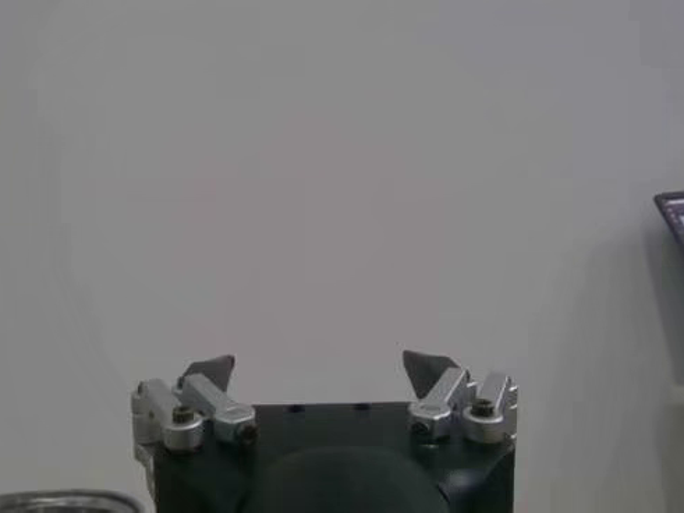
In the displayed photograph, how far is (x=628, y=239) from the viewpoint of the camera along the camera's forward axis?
630 millimetres

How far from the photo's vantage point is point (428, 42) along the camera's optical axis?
63.0cm

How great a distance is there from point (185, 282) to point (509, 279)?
0.407m

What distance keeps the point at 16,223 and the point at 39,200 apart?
3.9cm

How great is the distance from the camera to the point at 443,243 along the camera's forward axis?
600 mm

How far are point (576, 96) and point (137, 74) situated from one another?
0.586 metres

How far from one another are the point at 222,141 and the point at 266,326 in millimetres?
239

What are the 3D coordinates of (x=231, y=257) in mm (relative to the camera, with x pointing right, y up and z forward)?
(-136, -1, 557)

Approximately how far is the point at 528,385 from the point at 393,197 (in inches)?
11.41

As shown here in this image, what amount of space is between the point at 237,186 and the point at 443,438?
0.472 metres

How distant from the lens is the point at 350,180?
59.3 centimetres

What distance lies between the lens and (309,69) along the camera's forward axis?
1.976ft

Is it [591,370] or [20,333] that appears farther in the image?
[591,370]

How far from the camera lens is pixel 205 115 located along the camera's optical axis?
574 mm

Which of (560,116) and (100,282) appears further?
(560,116)

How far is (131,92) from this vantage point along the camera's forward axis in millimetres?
561

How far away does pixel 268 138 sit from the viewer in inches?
22.94

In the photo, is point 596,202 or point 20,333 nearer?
point 20,333

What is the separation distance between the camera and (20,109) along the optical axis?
0.537 meters

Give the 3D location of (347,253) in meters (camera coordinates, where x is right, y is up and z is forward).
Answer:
(0.006, 0.004, 0.580)

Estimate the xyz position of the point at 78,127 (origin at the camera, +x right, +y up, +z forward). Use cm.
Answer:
(-32.7, 16.0, 54.6)
